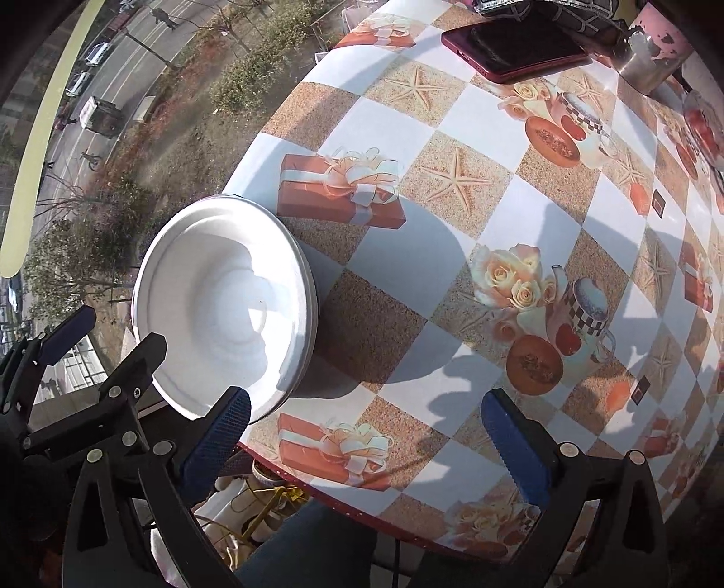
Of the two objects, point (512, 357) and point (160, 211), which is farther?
point (160, 211)

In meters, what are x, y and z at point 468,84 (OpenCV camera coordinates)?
(0.072, -0.152, 0.136)

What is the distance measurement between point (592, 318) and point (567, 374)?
1.57 inches

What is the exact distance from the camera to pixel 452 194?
0.146m

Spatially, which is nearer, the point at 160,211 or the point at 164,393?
the point at 164,393

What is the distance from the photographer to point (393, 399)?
16.0 cm

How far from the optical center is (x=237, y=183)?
0.553ft

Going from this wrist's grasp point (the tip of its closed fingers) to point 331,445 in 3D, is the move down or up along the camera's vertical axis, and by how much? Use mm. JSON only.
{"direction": "down", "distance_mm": 56}

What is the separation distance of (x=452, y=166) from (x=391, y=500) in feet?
0.744

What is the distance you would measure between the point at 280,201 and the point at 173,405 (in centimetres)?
13.8

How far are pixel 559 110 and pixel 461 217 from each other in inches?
4.98

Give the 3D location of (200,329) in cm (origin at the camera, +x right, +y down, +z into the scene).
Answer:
(-9.5, 1.3, 14.3)

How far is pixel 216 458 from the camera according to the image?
7.1 cm

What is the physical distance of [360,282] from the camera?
158mm

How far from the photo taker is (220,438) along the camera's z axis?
75mm

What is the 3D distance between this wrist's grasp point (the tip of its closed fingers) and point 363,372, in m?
0.032

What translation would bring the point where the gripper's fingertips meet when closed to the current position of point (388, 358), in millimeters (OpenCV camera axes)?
(13, -7, 29)

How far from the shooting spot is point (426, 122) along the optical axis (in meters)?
0.145

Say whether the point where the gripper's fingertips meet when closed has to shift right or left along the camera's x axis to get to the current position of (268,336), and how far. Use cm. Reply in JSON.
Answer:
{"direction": "left", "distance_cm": 5.0}

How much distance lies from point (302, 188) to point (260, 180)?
0.033m

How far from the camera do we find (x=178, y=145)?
95.5 centimetres

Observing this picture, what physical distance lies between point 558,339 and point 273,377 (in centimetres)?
16.7

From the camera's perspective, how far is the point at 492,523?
15.4cm

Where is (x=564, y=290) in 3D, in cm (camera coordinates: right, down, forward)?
(12.2, -1.0, 13.8)
